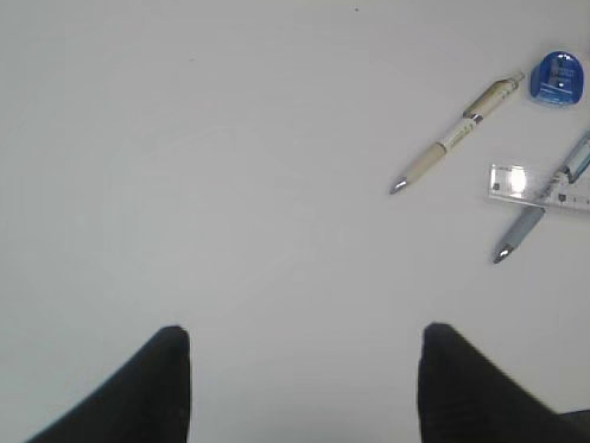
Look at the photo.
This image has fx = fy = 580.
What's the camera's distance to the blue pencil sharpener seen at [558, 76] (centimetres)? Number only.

46.0

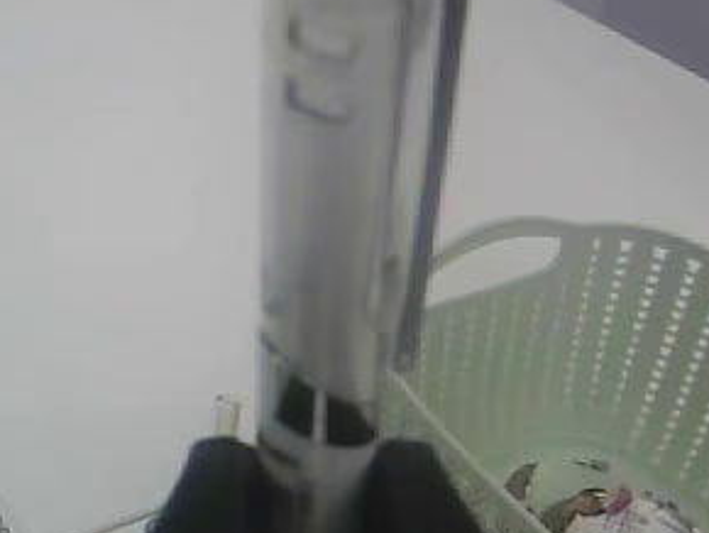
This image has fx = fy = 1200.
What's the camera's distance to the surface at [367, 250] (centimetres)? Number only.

9.4

